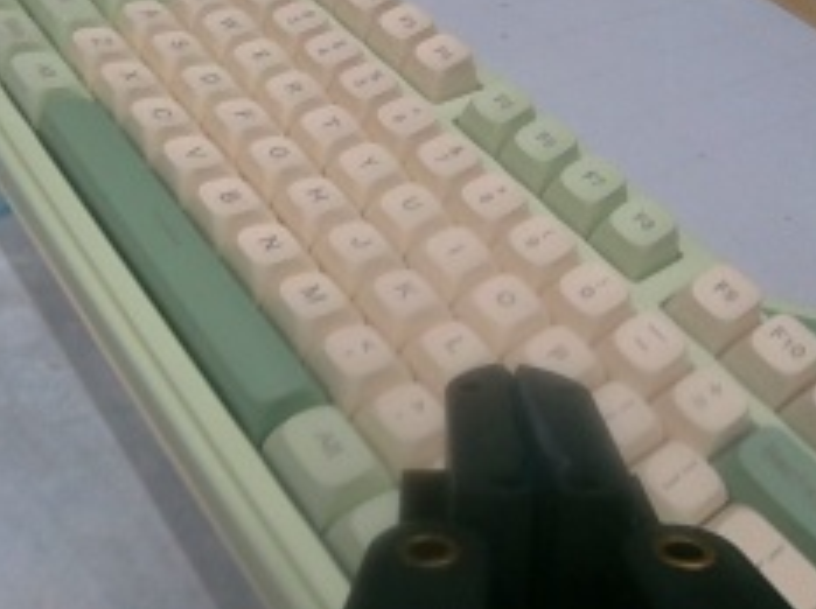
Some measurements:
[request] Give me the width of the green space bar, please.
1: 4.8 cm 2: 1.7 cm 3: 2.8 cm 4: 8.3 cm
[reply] 2
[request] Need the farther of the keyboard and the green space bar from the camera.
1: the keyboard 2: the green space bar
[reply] 1
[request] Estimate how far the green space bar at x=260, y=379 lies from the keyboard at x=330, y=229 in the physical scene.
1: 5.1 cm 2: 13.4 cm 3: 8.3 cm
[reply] 1
